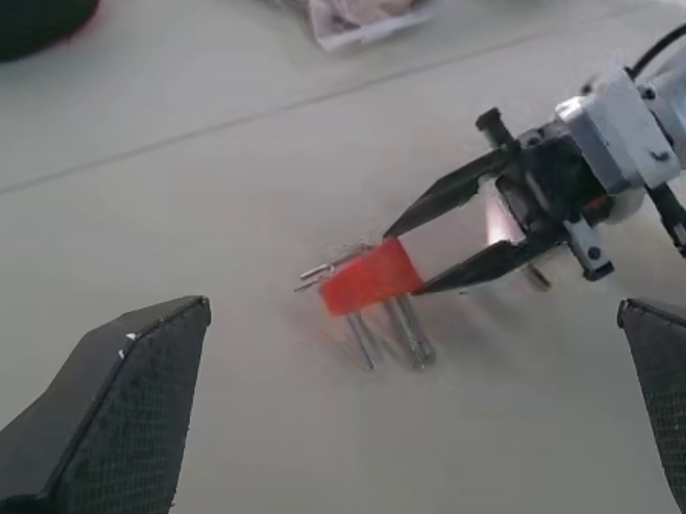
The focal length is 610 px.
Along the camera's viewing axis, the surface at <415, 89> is 45 cm out.
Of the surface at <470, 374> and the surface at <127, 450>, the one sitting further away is the surface at <470, 374>.
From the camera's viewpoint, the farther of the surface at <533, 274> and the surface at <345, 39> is the surface at <345, 39>.
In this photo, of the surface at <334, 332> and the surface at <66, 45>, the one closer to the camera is the surface at <334, 332>.
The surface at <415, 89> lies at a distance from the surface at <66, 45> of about 24 cm.
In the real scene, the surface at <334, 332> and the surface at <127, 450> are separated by 21 cm, point to point.
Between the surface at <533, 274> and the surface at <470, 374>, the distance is 8 cm.
